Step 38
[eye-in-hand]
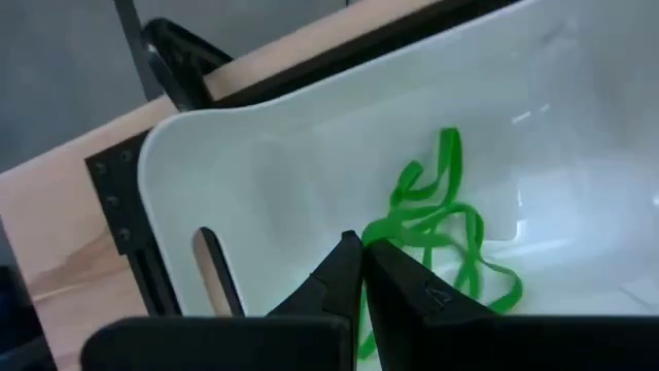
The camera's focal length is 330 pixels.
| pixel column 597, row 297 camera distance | 16.2 centimeters |
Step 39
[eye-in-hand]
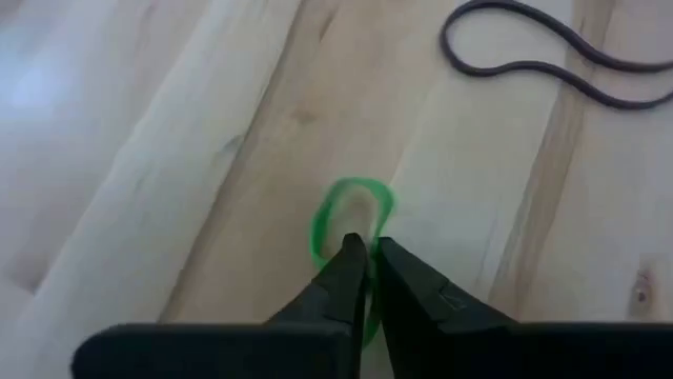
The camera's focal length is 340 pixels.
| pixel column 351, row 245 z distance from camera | 9.8 centimeters |
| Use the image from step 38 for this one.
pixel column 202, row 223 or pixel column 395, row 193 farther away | pixel column 395, row 193 |
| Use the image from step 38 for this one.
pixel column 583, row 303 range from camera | 16.4 centimeters |
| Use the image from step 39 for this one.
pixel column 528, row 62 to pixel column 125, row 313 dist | 15.8 centimeters |
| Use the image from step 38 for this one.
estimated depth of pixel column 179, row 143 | 12.3 centimeters |
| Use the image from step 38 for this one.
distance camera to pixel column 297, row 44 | 18.8 centimeters |
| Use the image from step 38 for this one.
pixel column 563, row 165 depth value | 16.0 centimeters |
